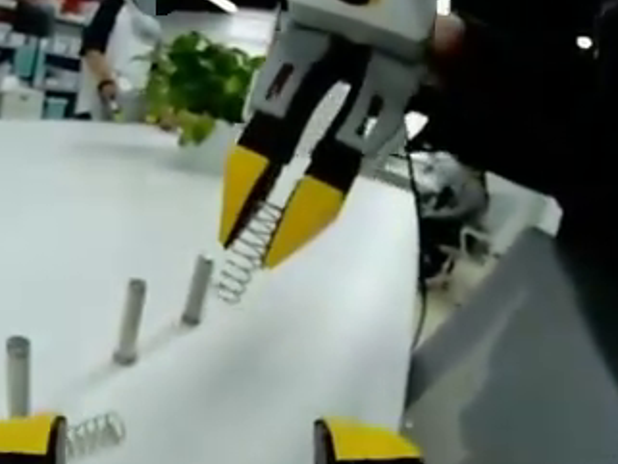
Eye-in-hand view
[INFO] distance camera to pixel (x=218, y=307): 353mm
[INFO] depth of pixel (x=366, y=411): 279mm
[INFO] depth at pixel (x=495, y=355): 278mm
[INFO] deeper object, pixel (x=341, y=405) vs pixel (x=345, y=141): pixel (x=341, y=405)
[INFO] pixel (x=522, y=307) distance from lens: 281mm
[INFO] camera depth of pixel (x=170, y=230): 497mm
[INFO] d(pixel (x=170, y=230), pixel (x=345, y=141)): 364mm
